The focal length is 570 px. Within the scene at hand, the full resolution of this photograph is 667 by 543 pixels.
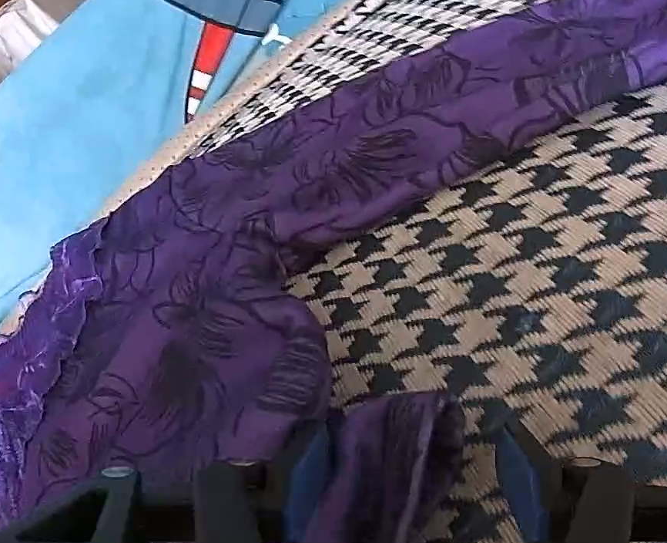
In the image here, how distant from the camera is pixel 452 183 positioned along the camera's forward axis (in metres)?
0.241

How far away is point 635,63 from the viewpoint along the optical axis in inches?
7.67

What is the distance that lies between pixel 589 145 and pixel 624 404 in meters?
0.113

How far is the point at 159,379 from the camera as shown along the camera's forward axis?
0.893ft

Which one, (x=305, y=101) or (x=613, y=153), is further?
(x=305, y=101)

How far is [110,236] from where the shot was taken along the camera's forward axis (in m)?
0.396

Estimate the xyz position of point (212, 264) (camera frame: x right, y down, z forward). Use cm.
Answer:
(-6.2, -0.4, 29.3)

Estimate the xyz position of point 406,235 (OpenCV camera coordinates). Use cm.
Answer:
(3.1, -1.5, 24.3)

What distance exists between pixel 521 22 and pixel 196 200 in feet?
0.717

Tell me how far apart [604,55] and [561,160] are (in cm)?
5.0

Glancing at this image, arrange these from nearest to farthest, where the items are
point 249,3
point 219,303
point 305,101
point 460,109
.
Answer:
point 460,109 < point 219,303 < point 305,101 < point 249,3

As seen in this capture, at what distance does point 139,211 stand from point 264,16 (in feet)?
0.691

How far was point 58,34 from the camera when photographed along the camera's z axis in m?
0.445

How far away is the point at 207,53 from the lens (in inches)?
18.52

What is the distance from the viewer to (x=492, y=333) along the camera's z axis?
186 millimetres

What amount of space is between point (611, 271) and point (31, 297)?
466 mm

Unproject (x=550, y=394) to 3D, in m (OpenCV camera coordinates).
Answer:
(0.064, 0.036, 0.159)

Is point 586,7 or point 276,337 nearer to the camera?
point 276,337

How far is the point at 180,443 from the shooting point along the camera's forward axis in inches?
9.32

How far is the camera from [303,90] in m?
0.405

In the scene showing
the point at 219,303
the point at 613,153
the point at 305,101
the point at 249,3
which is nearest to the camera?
the point at 613,153

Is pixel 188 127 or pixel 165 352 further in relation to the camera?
pixel 188 127

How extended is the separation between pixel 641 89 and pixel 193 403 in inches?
9.31
